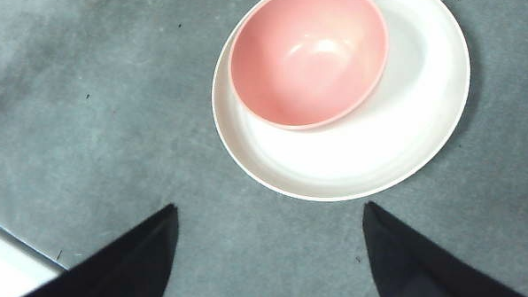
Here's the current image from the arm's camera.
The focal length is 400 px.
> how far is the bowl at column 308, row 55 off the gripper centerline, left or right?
Right: 3.5 centimeters.
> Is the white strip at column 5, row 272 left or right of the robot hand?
Left.
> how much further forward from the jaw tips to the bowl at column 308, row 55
24.6 centimeters.
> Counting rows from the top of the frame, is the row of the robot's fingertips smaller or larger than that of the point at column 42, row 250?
Smaller.
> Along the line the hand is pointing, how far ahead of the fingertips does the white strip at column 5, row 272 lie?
19.0 centimeters.
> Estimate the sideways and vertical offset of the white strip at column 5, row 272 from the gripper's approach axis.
Left: 24.5 centimeters and down: 19.3 centimeters.
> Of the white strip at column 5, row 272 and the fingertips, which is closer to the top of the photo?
The fingertips.
